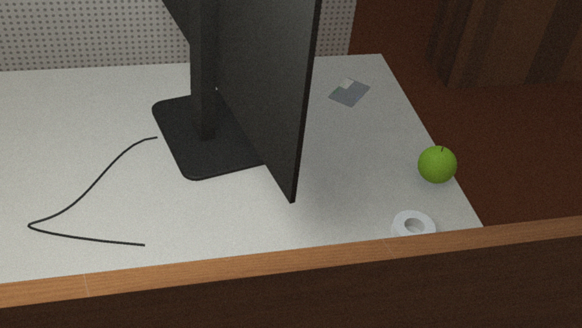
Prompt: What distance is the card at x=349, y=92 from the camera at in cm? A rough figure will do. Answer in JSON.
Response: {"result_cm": 124}

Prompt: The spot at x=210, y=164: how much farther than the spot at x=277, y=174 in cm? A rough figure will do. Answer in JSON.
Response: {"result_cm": 18}

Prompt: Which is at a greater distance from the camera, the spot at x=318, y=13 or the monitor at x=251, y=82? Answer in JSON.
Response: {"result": "monitor at x=251, y=82"}

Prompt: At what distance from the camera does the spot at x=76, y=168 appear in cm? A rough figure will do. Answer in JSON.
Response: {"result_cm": 101}

